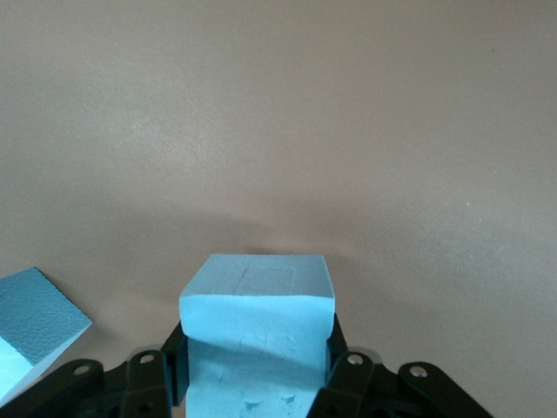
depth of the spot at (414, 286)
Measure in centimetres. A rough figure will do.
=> Looks like 24 centimeters.
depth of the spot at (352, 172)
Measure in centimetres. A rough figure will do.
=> Looks like 23 centimeters.
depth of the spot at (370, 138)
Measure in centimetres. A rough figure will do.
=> Looks like 23 centimeters.
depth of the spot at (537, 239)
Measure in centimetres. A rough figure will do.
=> Looks like 24 centimeters.
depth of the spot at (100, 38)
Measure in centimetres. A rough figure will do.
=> Looks like 22 centimeters.
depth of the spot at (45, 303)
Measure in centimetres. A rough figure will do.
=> Looks like 23 centimeters.
